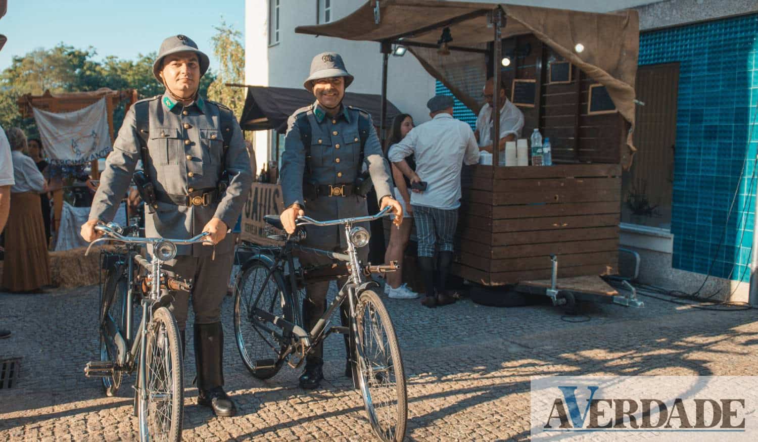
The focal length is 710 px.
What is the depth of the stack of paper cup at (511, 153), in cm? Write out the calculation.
Endpoints: (510, 141), (511, 166)
Actual span ≈ 26.3 cm
Span in pixels = √((511 − 510)² + (166 − 141)²) = 25 px
Depth = focal length × actual span ÷ span in pixels = 710 × 26.3 ÷ 25 = 746.9 cm
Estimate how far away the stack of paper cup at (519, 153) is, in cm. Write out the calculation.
Endpoints: (519, 138), (519, 166)
Actual span ≈ 28.2 cm
Span in pixels = 166 − 138 = 28 px
Depth = focal length × actual span ÷ span in pixels = 710 × 28.2 ÷ 28 = 715.1 cm
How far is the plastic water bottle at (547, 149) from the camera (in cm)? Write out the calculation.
Endpoints: (546, 137), (547, 165)
Actual span ≈ 30.4 cm
Span in pixels = √((547 − 546)² + (165 − 137)²) = 28 px
Depth = focal length × actual span ÷ span in pixels = 710 × 30.4 ÷ 28 = 770.9 cm
